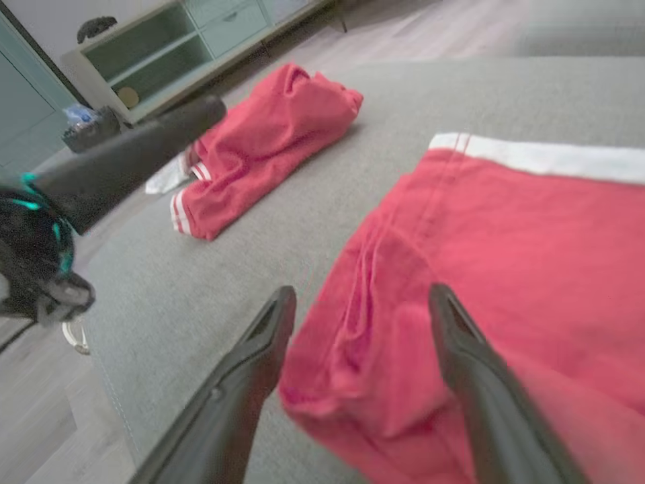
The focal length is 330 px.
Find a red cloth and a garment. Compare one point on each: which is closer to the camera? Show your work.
Red cloth: pixel (295, 115), depth ≈ 27.0 cm
Garment: pixel (606, 249), depth ≈ 11.1 cm
Depths: 11.1 < 27.0
Closer to the camera: garment
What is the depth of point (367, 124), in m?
0.31
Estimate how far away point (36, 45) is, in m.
1.50
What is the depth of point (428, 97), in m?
0.31
